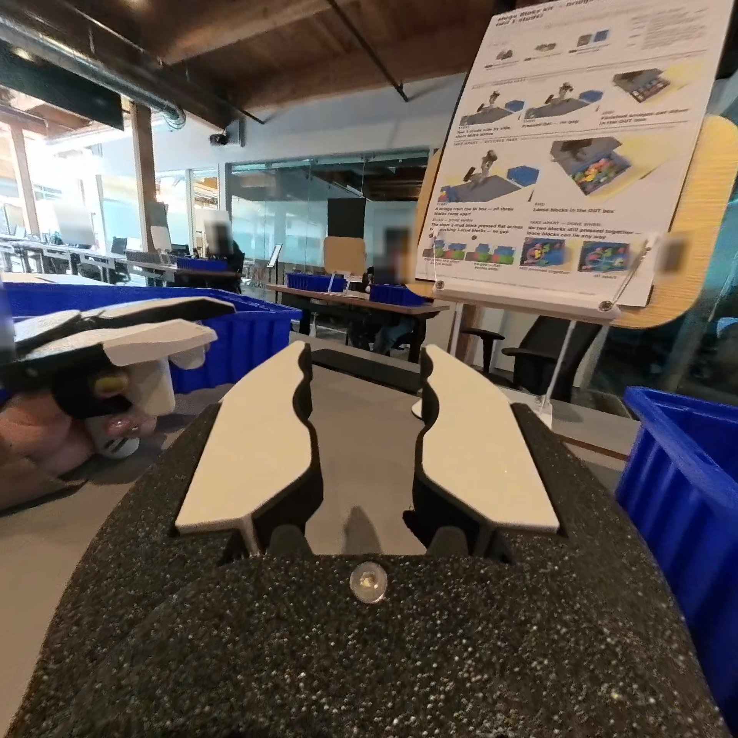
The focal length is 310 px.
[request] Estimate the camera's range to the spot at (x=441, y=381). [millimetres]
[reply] Around 101 millimetres.
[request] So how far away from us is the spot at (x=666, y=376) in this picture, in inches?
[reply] Around 117.7 inches.
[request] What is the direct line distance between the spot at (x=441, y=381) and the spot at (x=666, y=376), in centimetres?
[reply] Around 405.9 centimetres.
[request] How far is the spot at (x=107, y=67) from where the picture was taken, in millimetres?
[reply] Around 3468 millimetres.
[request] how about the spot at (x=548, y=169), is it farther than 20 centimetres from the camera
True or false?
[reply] True.
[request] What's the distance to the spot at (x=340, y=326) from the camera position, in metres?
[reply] Around 4.998 metres.
